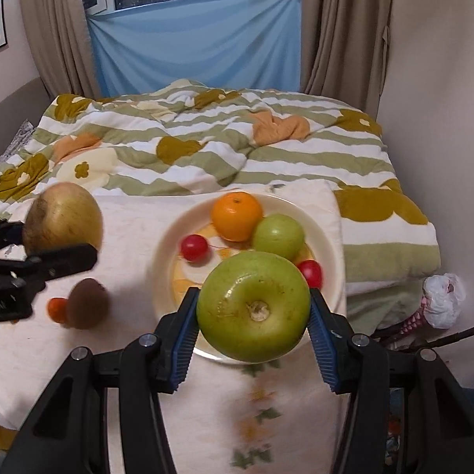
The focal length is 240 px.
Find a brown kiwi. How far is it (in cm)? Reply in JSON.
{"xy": [89, 300], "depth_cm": 20.4}
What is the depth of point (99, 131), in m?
0.769
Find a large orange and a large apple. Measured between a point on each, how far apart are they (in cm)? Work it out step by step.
Large orange: pixel (237, 212), depth ≈ 25.4 cm
Large apple: pixel (255, 300), depth ≈ 9.1 cm
Difference in the image plane ≈ 5.2 cm
Depth difference = 25.4 - 9.1 = 16.3 cm
Total distance = √(difference in the image plane² + depth difference²) = √(5.2² + 16.3²) = 17.1 cm
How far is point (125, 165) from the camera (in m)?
0.696
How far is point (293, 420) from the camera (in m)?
0.167
